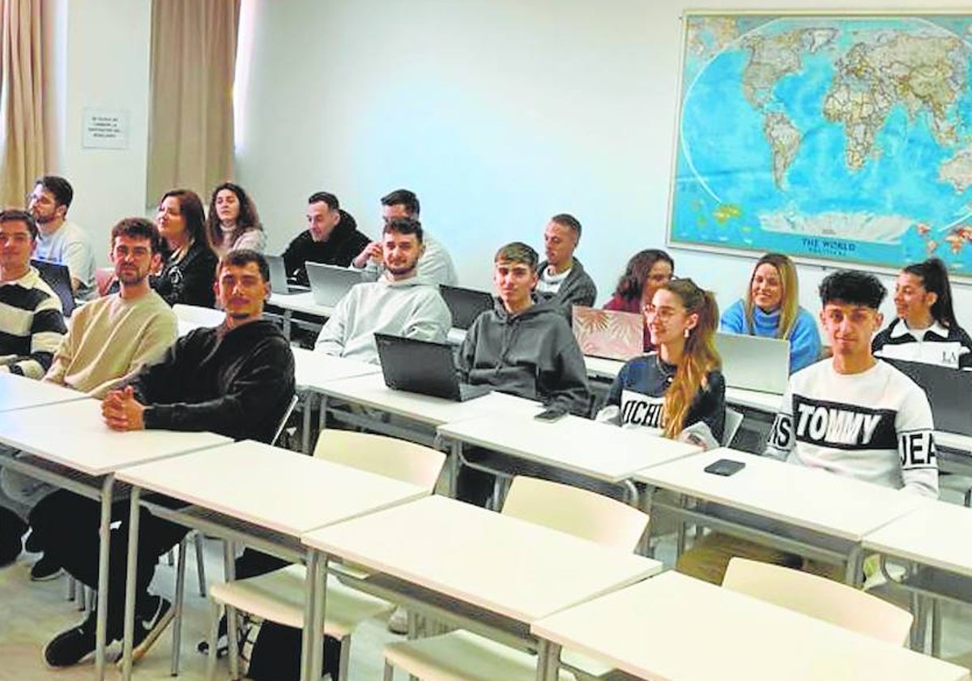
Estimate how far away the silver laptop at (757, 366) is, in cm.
453.1
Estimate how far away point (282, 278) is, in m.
6.281
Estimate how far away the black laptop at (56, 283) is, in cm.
542.6
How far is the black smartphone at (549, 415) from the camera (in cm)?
400.0
